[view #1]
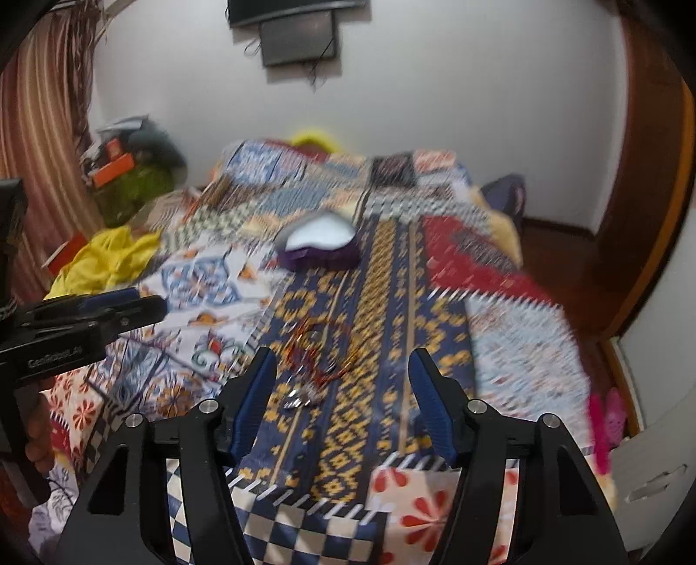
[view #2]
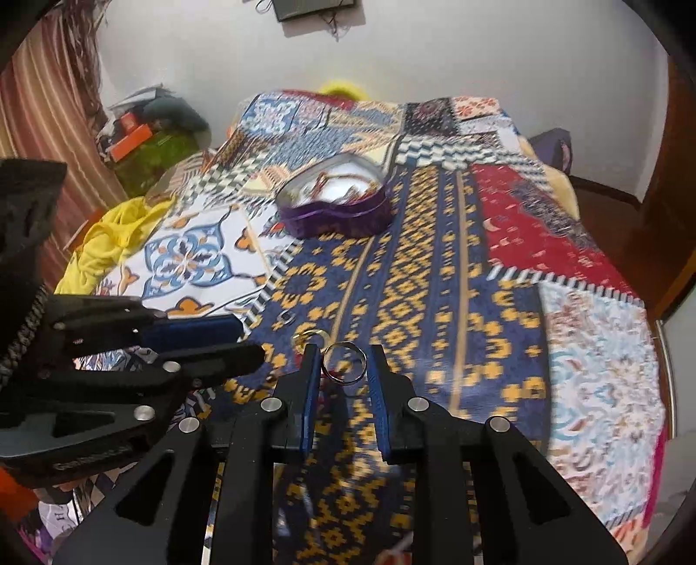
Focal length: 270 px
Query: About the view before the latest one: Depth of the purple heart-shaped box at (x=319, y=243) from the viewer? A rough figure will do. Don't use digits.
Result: Thirty centimetres
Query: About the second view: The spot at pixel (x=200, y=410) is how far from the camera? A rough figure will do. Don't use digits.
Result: Thirteen centimetres
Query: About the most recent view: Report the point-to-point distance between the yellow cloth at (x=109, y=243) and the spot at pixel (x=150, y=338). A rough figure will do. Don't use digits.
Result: Sixty-one centimetres
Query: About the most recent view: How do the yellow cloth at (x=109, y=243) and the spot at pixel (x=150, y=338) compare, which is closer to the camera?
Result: The spot at pixel (x=150, y=338)
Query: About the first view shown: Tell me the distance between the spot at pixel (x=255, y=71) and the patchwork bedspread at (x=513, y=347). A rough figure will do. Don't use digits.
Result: One hundred sixty-five centimetres
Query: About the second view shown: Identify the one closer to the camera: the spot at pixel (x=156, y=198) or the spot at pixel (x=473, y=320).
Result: The spot at pixel (x=473, y=320)
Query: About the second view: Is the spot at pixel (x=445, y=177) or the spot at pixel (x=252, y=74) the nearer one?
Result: The spot at pixel (x=445, y=177)
